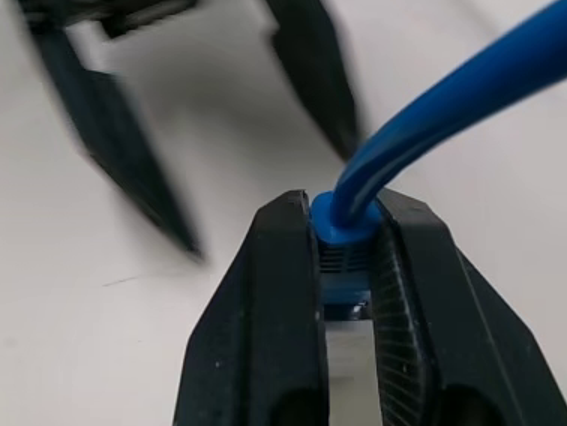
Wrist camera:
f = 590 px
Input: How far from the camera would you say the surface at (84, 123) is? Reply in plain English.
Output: I'd estimate 5.6 inches.
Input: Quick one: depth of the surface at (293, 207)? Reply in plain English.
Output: Roughly 3.3 inches from the viewpoint.
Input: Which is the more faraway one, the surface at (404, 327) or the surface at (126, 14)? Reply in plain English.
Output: The more distant is the surface at (126, 14).
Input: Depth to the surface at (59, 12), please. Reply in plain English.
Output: The surface at (59, 12) sits about 5.8 inches away.
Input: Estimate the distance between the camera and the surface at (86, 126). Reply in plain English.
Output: Around 5.6 inches.
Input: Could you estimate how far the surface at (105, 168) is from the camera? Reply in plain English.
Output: Its depth is about 5.7 inches.
